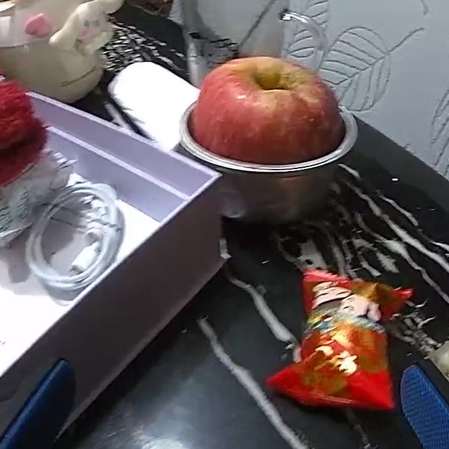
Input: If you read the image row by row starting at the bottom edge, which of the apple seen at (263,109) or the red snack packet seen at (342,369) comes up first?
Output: the red snack packet
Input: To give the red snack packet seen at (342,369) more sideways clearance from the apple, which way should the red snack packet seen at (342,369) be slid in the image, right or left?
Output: right
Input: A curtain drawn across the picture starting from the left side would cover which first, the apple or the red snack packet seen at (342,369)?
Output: the apple
